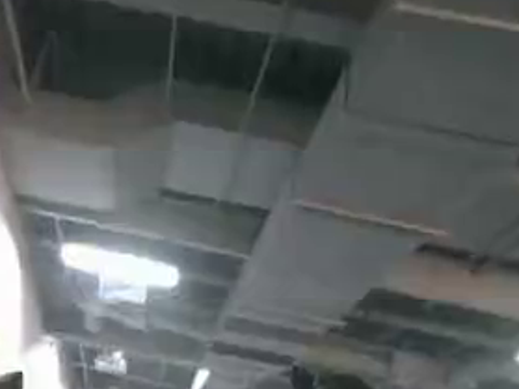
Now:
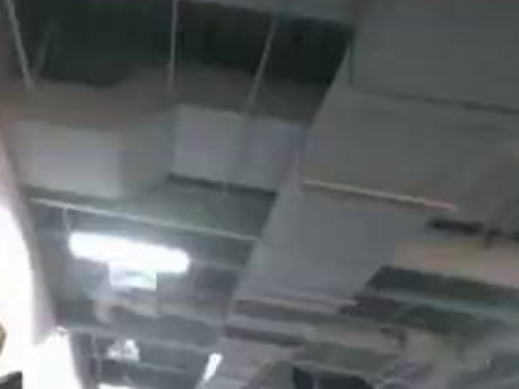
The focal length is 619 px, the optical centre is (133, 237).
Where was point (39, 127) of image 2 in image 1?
[35, 138]
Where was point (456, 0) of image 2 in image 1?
[449, 32]
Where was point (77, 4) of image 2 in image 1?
[77, 18]
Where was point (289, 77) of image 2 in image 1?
[285, 98]
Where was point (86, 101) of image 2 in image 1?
[82, 114]
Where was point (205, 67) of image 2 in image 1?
[202, 86]
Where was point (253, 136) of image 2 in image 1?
[247, 156]
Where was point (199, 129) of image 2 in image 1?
[194, 146]
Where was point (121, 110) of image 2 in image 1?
[117, 125]
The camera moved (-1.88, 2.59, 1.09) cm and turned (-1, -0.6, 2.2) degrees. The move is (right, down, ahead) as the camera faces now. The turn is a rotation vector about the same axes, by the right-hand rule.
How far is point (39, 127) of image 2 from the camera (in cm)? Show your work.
Same point in image 1: (35, 138)
Lens distortion: small
Without the rotation = (35, 138) rotated by (1, 0.6, -2.2) degrees = (37, 131)
Shift in y = 131 - 127 = 4 px, too small to triangulate
Estimated depth ≈ 494.3 cm
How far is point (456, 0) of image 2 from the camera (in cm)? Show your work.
Same point in image 1: (449, 32)
Lens distortion: small
Without the rotation = (449, 32) rotated by (1, 0.6, -2.2) degrees = (451, 7)
Shift in y = 7 - 0 = 7 px, too small to triangulate
Estimated depth ≈ 265.8 cm
